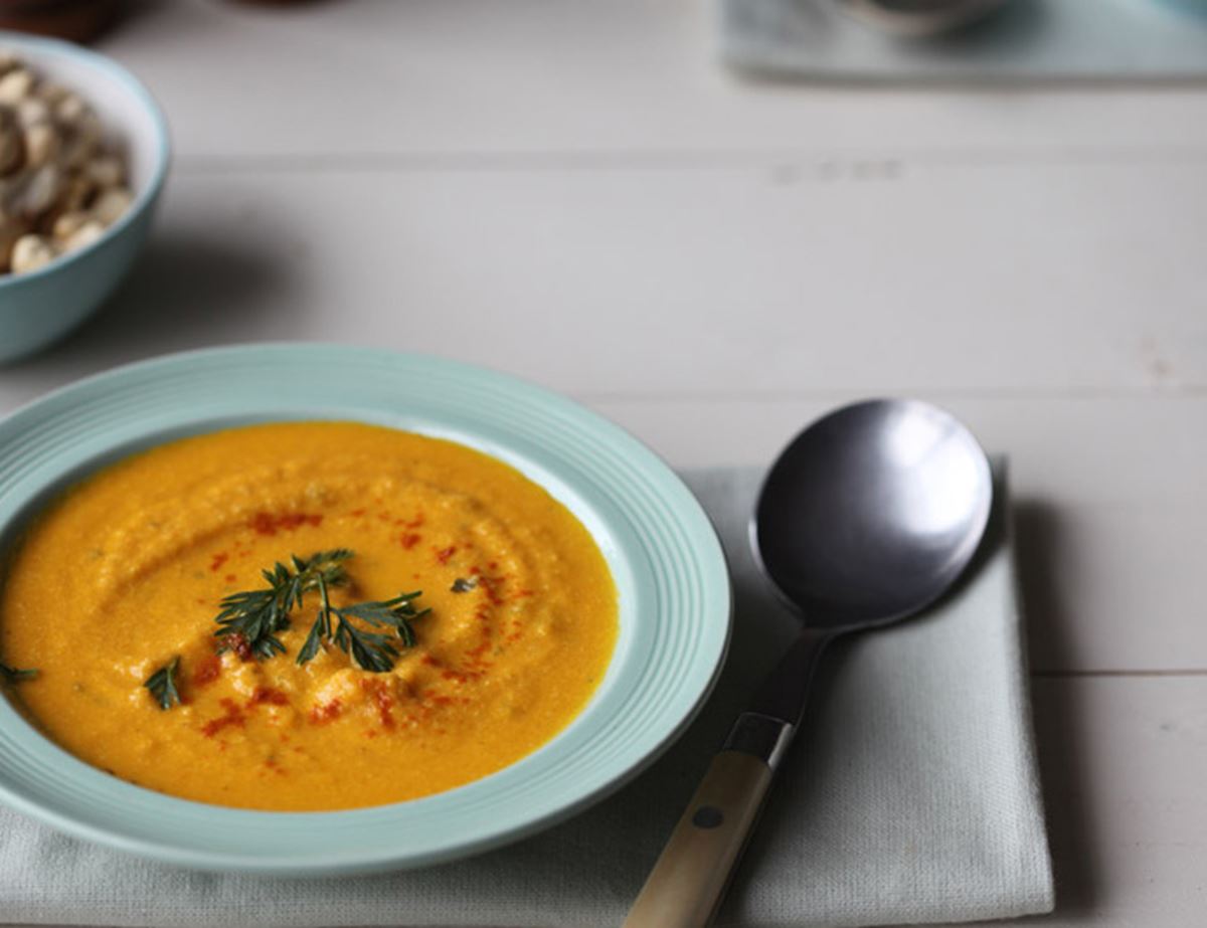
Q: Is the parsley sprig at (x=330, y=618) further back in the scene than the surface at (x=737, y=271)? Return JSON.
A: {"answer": false}
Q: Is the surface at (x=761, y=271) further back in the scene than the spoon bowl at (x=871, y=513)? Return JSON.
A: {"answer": true}
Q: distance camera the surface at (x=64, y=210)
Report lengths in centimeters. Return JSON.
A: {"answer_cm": 71.4}
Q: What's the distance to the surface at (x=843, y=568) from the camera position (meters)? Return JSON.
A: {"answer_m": 0.613}
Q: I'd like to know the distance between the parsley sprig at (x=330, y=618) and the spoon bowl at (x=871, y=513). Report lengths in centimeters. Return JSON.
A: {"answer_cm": 14.3}
